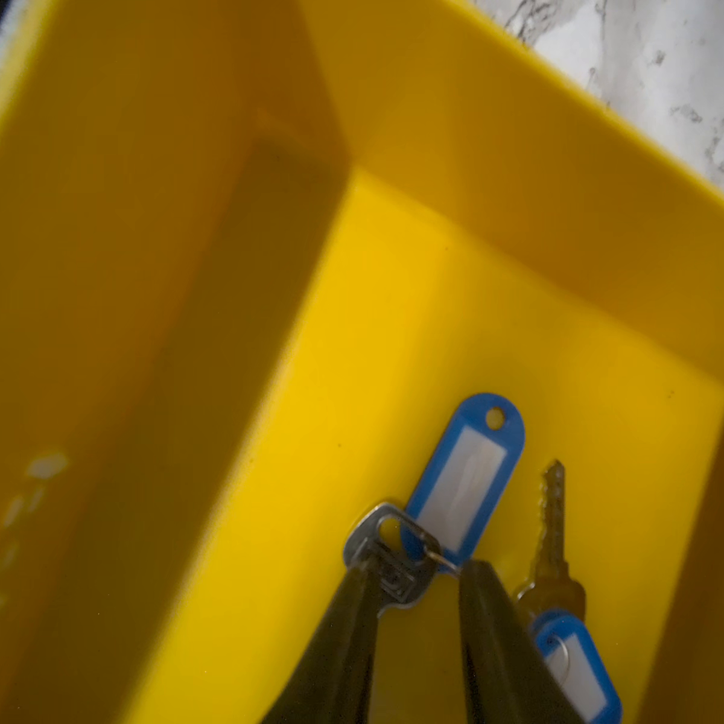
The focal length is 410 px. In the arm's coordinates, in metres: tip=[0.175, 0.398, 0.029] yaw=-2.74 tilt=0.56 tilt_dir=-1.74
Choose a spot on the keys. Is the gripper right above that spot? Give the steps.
Keys: pixel (404, 582)
Going straight down, the gripper lands at: (396, 566)
Offset right in the picture ≈ 0.003 m
Offset up in the picture ≈ -0.004 m
Picture right, in the arm's axes = (cos(yaw), sin(yaw)) = (cos(-2.74), sin(-2.74)) = (-0.920, -0.391)
Picture up, in the arm's axes = (-sin(yaw), cos(yaw)) = (0.391, -0.920)
Move = offset right × picture right + offset up × picture up = 0.003 × (-0.920, -0.391) + (-0.004) × (0.391, -0.920) = (-0.004, 0.003) m
Target = tip + move = (0.175, 0.398) + (-0.004, 0.003) = (0.171, 0.401) m
Distance to move = √((-0.004)² + 0.003²) = 0.005 m
Lined up (within 0.02 m)? 0.005 < 0.02, so yes
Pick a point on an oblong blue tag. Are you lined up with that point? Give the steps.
Oblong blue tag: pixel (465, 483)
Going straight down, the gripper lands at: (396, 566)
Offset right in the picture ≈ 0.020 m
Offset up in the picture ≈ 0.019 m
Picture right, in the arm's axes = (cos(yaw), sin(yaw)) = (cos(-2.74), sin(-2.74)) = (-0.920, -0.391)
Picture up, in the arm's axes = (-sin(yaw), cos(yaw)) = (0.391, -0.920)
Move = offset right × picture right + offset up × picture up = 0.020 × (-0.920, -0.391) + 0.019 × (0.391, -0.920) = (-0.011, -0.025) m
Target = tip + move = (0.175, 0.398) + (-0.011, -0.025) = (0.164, 0.373) m
Distance to move = √((-0.011)² + (-0.025)²) = 0.027 m
Lined up (within 0.02 m)? 0.027 ≥ 0.02, so no
